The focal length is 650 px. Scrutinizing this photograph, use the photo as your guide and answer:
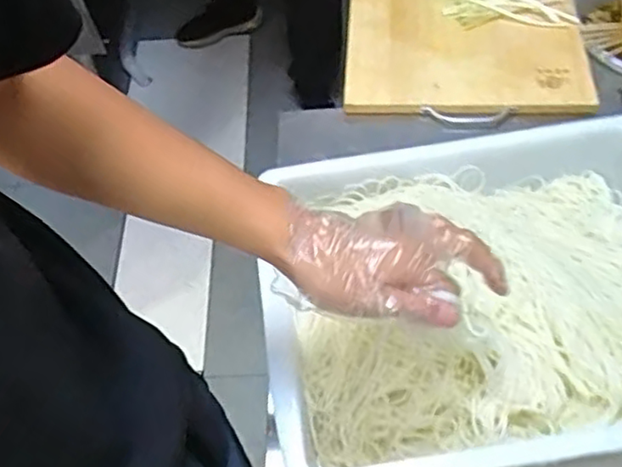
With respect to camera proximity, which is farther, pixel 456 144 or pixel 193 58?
pixel 193 58

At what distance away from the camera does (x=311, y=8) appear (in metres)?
1.994

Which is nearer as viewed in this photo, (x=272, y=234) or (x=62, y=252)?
(x=62, y=252)

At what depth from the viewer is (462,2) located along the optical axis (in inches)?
39.78

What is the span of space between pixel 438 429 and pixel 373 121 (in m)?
0.470

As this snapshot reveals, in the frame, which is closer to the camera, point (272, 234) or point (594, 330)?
point (272, 234)

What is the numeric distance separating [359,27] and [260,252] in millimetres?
633

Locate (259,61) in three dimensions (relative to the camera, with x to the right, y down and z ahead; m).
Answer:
(-0.174, -0.589, 2.184)

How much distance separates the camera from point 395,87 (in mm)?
945

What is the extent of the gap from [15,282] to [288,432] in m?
0.301

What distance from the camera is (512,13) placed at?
0.998 metres

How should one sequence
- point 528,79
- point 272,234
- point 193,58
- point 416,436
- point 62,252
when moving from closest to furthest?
point 62,252 < point 272,234 < point 416,436 < point 528,79 < point 193,58

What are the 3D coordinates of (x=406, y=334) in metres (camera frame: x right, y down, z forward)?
(0.088, 0.090, 0.606)

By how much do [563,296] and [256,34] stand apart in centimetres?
173.7

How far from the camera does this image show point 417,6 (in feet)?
3.369

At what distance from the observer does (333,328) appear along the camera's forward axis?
0.637 meters

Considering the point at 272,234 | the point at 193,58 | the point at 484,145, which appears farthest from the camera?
the point at 193,58

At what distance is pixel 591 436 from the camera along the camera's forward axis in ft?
1.847

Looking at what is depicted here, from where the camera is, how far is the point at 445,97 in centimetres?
92.5

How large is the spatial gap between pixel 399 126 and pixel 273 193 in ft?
1.634

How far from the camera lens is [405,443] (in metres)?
0.616

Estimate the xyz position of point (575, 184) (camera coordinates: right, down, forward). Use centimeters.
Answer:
(31.2, -5.9, 76.6)

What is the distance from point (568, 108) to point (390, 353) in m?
0.483
